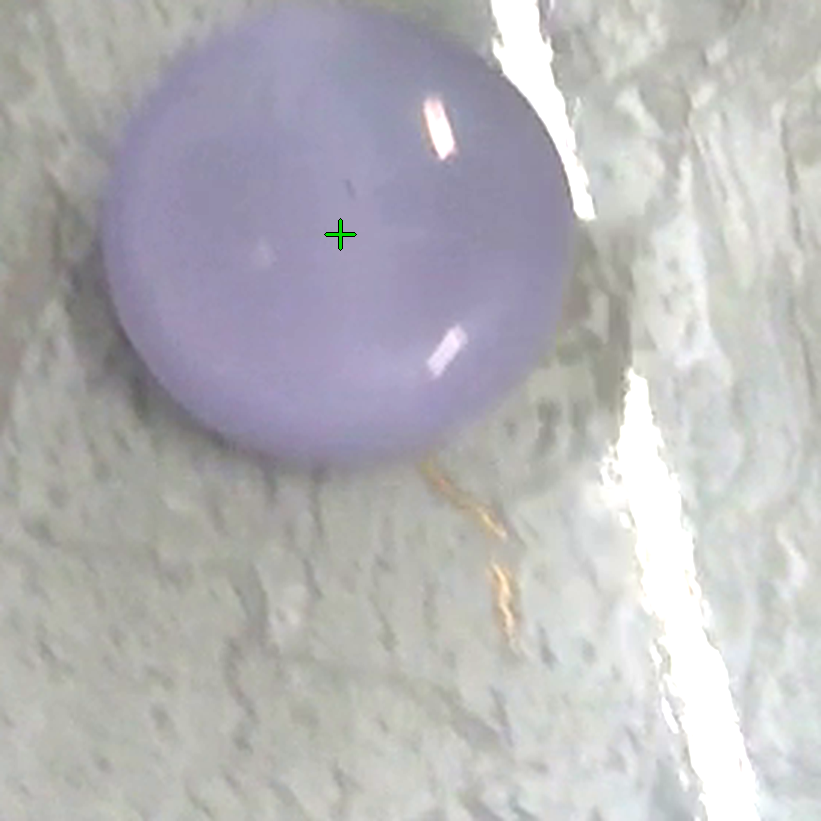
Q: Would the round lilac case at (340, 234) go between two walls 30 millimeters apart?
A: nope
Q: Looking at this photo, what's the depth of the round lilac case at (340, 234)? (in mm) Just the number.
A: 133
